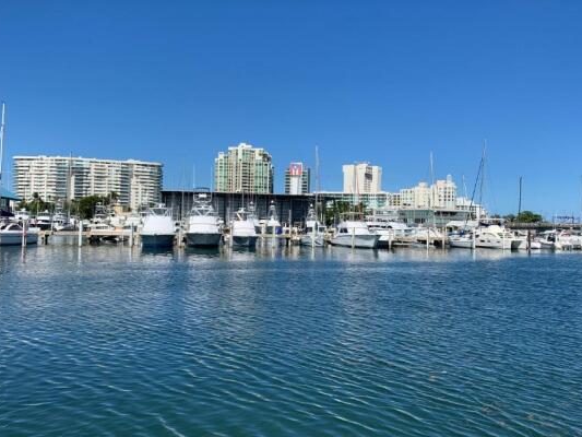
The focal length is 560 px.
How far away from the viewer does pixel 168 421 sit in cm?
1495

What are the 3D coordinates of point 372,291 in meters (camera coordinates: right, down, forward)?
(6.33, 5.62, 43.40)

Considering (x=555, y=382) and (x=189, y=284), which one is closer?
(x=555, y=382)

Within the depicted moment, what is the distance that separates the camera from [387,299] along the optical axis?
1515 inches

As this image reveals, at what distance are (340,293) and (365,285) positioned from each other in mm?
6134

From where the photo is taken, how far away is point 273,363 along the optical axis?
20822mm

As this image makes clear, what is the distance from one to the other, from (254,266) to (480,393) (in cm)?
5184

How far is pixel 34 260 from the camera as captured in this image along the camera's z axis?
219 ft

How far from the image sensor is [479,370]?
65.3ft

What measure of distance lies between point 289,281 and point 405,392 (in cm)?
3319

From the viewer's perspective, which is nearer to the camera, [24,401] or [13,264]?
[24,401]

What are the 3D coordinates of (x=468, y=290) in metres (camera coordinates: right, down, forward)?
(14.52, 5.85, 45.61)

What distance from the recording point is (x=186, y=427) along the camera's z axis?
47.7 feet

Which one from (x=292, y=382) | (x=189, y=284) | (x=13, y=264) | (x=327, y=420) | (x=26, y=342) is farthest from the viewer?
(x=13, y=264)

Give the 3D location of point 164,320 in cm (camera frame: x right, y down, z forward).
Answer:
(-647, 523, 2902)

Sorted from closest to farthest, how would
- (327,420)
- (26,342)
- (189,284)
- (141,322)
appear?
1. (327,420)
2. (26,342)
3. (141,322)
4. (189,284)

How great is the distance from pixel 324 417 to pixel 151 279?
3650cm

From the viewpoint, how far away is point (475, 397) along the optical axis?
669 inches

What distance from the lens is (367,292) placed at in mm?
42602

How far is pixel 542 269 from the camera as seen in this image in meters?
69.8

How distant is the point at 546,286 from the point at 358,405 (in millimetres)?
38711

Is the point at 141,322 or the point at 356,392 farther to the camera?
the point at 141,322

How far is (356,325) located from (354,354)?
20.7 feet
